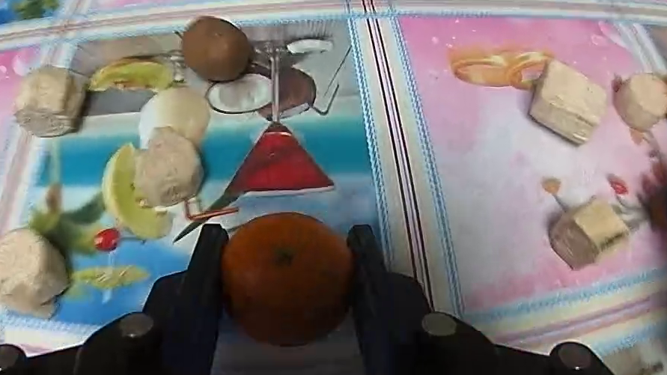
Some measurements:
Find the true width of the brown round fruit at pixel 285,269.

3.0 cm

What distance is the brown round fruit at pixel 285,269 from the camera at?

9.8 cm

